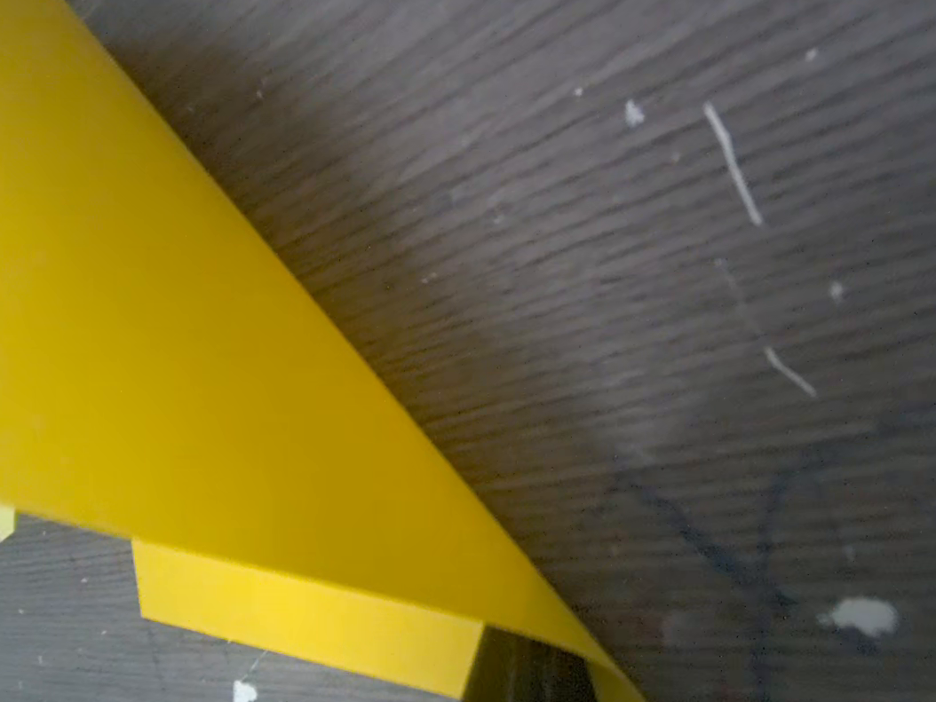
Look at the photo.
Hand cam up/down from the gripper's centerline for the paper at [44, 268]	up
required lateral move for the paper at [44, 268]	left
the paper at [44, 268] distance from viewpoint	9 centimeters
